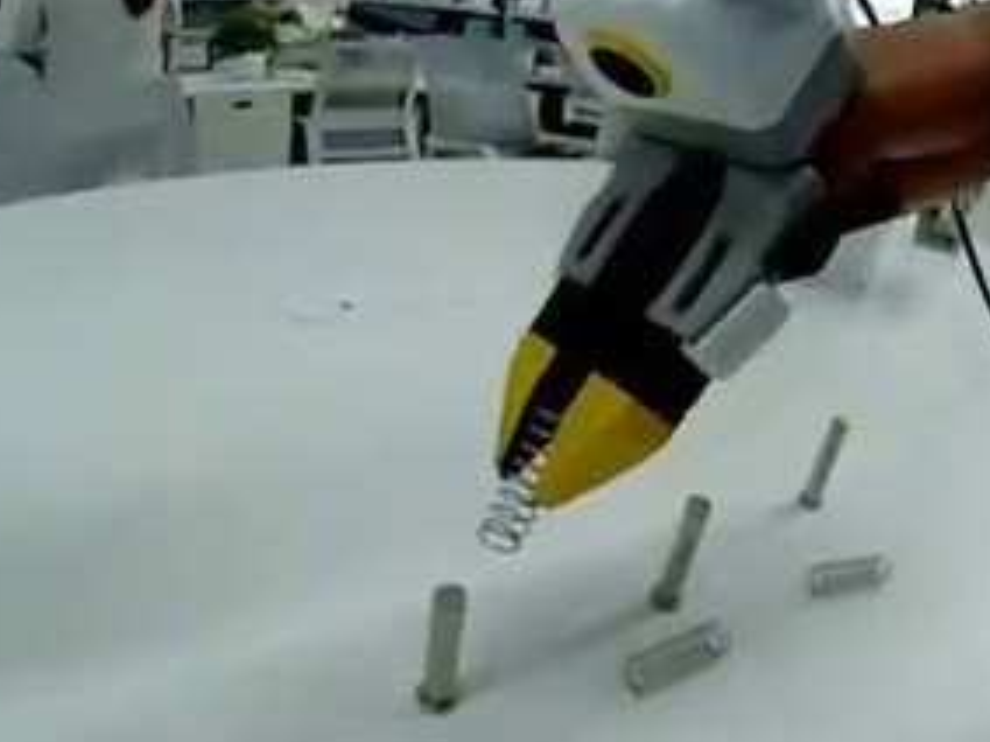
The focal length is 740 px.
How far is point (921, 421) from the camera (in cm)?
56.3
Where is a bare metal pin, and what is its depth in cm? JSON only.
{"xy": [701, 505], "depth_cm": 31.6}
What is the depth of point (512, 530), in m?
0.244
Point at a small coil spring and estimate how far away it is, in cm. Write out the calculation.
Location: (508, 523)
Edge pixels: (495, 552), (553, 413)
Size in pixels = √((553 - 495)² + (552 - 413)²) = 151 px
Physical size ≈ 5.0 cm
Depth = focal length · physical size / size in pixels = 740 · 5.0 / 151 = 24.5 cm
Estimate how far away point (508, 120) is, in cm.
235.4
